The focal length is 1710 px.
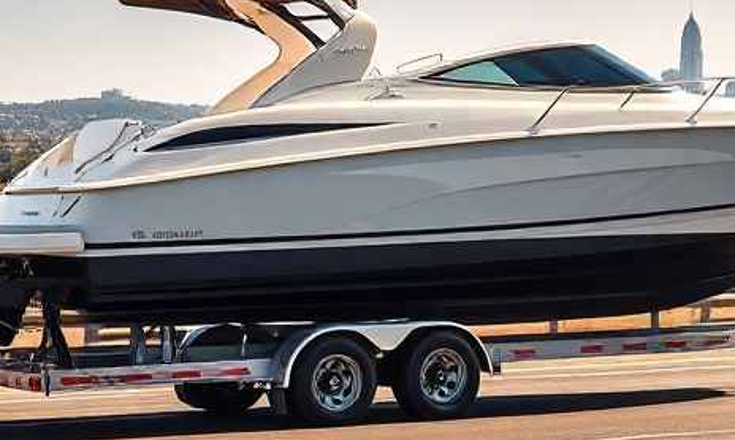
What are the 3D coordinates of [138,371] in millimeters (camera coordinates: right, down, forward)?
(-1838, 1215, 13970)

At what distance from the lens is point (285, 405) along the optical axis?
14564 millimetres

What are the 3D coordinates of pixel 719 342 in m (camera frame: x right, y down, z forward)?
(3.39, 1.18, 16.36)

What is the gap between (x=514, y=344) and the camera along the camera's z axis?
15.4 m

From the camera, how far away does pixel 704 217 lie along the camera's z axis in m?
16.4

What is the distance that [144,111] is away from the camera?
52.0ft

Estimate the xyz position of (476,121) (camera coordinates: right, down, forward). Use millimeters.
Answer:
(983, -897, 15487)

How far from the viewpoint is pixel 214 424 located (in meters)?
14.9

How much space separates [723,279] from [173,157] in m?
5.78

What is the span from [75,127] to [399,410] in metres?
4.05

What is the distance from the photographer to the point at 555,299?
16114 mm

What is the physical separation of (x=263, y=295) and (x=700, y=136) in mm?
4533

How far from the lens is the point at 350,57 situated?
1597 centimetres

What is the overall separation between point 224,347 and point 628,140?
4.19 m

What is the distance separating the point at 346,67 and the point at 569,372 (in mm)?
6013

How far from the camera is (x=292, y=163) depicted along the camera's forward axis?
48.6 ft

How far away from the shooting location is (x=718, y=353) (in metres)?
22.6

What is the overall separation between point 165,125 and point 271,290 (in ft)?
5.65
